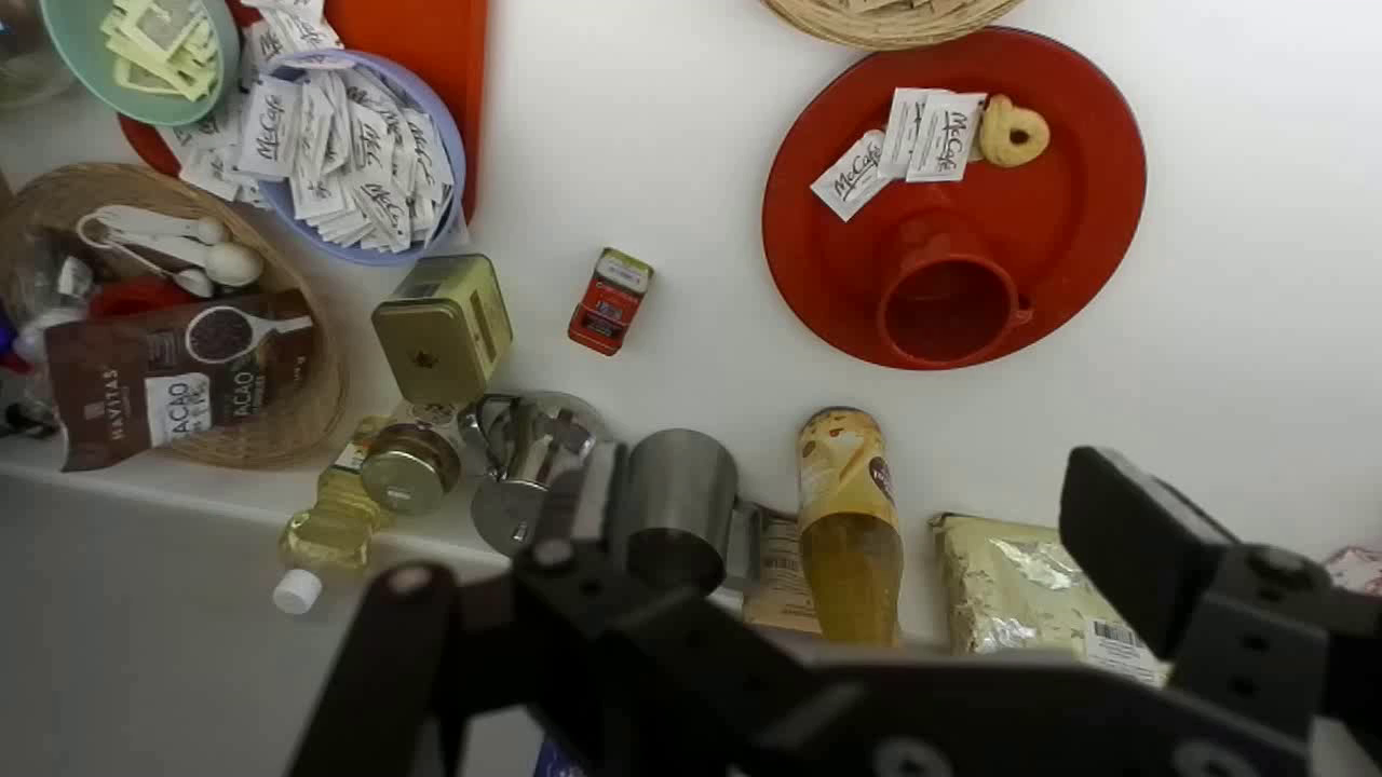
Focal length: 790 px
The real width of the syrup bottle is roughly 7.5 centimeters.
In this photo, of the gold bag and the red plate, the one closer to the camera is the red plate.
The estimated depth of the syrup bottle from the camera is 56.8 centimeters.
